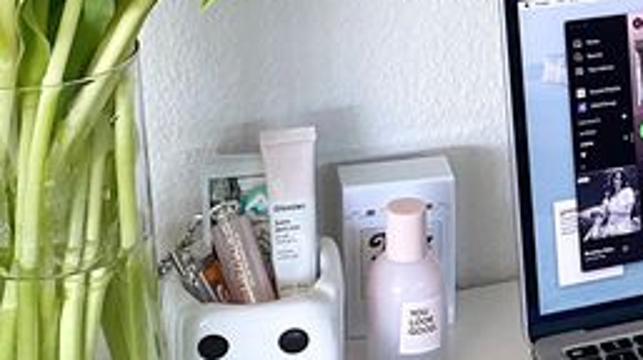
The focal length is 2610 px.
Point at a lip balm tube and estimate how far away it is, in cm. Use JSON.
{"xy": [291, 203], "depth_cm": 146.2}
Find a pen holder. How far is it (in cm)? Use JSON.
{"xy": [258, 358], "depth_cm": 143.5}
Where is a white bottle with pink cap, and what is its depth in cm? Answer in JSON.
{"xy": [406, 301], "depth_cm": 148.0}
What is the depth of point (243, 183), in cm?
147.7
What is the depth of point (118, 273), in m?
1.35
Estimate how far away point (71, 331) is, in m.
1.33
